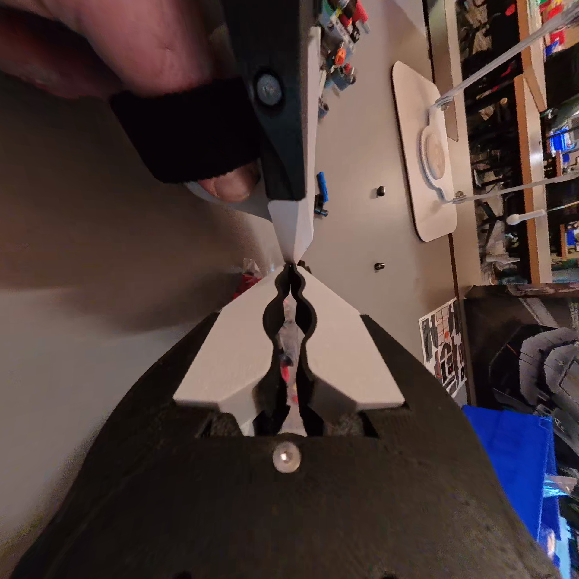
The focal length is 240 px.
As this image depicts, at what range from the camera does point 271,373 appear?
7.2 cm

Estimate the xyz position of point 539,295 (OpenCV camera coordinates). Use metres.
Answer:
(0.378, 0.009, 0.368)

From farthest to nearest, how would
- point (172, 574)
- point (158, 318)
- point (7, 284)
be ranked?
1. point (158, 318)
2. point (7, 284)
3. point (172, 574)

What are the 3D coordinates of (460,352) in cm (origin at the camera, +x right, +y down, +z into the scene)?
(29.1, 10.7, 41.4)

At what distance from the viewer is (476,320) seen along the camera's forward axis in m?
0.43

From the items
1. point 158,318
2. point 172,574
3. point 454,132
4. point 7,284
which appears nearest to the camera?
point 172,574

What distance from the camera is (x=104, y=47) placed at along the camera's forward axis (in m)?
0.05

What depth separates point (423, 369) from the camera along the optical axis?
7.3cm

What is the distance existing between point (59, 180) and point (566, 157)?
5208mm

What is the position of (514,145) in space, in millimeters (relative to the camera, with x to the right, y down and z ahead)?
(1240, -793, 1338)

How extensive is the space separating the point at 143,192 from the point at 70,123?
36 millimetres

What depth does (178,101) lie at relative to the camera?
62 millimetres

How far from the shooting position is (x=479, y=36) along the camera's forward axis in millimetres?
3011

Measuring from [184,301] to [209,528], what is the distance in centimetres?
10.7

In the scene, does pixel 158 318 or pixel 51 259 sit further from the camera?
pixel 158 318

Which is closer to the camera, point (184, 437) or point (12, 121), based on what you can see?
point (184, 437)

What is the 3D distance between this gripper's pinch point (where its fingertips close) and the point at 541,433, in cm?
42.0

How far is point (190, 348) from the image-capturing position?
7.9 centimetres

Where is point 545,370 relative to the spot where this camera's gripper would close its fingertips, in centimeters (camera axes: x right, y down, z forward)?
(39.5, 14.0, 22.3)

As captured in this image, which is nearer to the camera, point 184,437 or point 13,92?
point 184,437

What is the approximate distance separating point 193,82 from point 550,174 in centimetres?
417.6

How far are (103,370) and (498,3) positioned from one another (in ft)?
7.28

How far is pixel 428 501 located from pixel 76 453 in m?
0.13

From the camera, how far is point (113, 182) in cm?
11.4

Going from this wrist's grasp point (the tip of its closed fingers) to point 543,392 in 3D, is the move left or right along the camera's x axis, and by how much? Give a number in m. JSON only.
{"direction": "right", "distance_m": 0.400}

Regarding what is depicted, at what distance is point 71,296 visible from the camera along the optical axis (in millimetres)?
103

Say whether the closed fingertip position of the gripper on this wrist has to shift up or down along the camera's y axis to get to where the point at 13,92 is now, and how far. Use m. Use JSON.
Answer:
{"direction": "up", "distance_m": 0.062}
